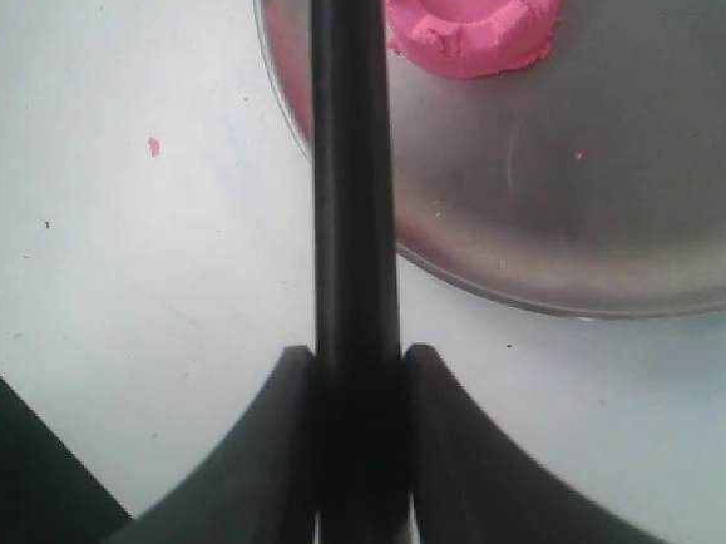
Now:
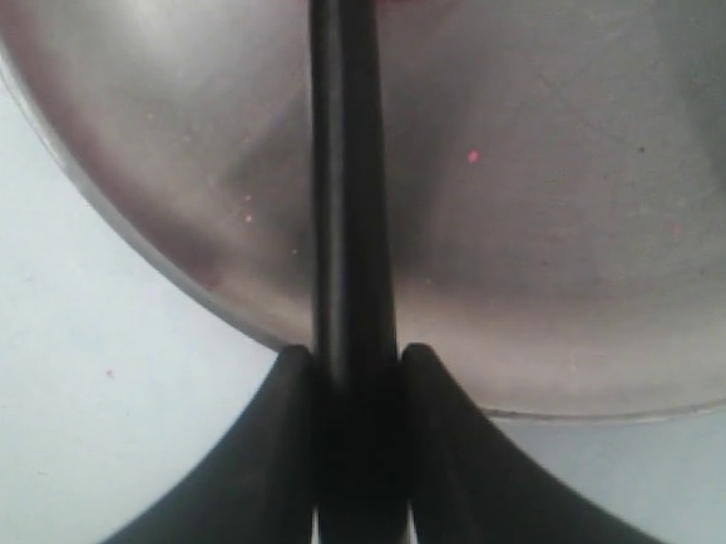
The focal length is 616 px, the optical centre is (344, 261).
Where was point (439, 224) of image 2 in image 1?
[564, 203]
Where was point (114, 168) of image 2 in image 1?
hidden
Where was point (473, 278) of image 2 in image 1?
[592, 235]
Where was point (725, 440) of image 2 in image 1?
out of view
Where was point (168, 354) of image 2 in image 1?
hidden
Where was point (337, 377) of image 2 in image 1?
on the gripper
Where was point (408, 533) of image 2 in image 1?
on the gripper
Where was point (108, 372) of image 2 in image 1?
hidden
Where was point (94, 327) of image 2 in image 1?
hidden
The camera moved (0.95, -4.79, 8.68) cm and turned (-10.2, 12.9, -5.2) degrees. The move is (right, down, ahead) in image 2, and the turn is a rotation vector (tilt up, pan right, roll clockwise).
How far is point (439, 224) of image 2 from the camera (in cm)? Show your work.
In image 1: (564, 203)
Lens distortion: small
Corrected for the turn = (564, 203) rotated by (10.2, -12.9, 5.2) degrees = (430, 109)
Parallax in y = 109 - 224 = -115 px
Pixels from centre = 109 - 261 = -152 px
Depth = (focal length × move down - pixels from centre × move ahead) / parallax = (616 × (-4.79) - (-152) × 8.68) / (-115) = (-2950.64 - (-1319.36)) / (-115) = -1631.28 / (-115) = 14.2 cm
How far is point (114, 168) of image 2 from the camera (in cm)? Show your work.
In image 1: hidden, so can't triangulate
Estimated depth ≈ 13.8 cm
